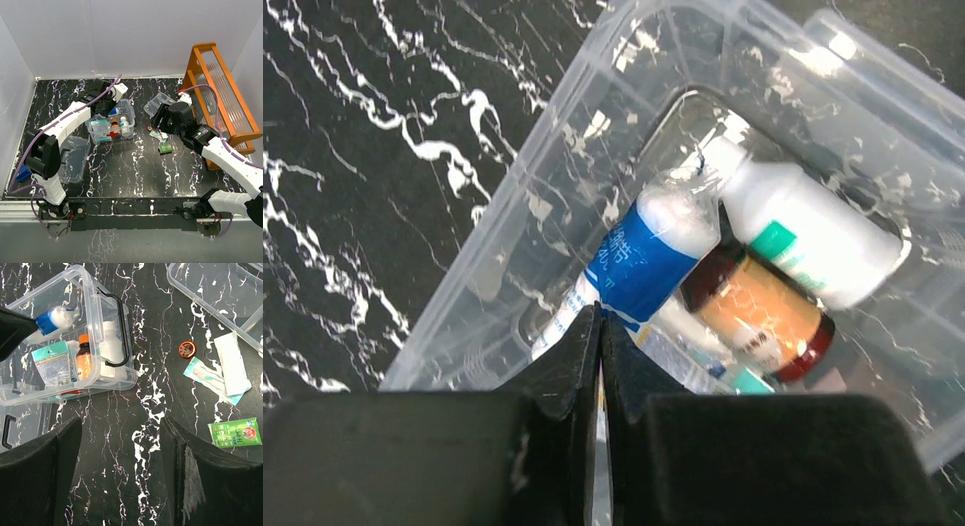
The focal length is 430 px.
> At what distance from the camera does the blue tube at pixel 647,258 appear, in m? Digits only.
0.137
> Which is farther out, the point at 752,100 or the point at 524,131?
point at 524,131
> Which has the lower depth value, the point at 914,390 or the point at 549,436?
point at 549,436
